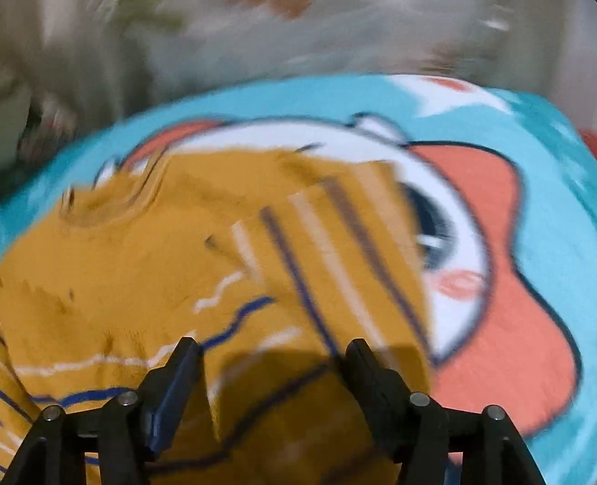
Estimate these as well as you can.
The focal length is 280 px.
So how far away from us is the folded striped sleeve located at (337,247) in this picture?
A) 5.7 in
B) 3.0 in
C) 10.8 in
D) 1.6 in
A)
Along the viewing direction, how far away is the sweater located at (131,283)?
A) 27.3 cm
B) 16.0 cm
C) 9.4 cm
B)
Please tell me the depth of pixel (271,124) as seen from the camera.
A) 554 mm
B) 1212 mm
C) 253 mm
C)
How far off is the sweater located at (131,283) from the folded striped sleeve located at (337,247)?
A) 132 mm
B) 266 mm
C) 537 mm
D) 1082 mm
A)
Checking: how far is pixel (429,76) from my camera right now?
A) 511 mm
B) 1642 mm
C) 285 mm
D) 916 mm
C)
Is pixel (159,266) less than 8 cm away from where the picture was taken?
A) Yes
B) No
B)
